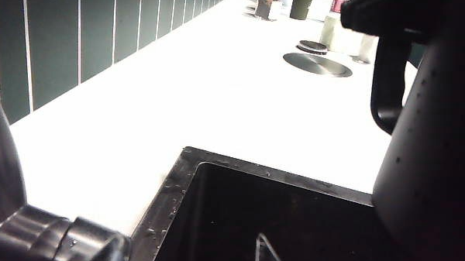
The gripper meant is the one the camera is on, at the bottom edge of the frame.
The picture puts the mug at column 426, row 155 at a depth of 105 mm.
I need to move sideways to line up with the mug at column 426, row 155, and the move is 70 mm right.
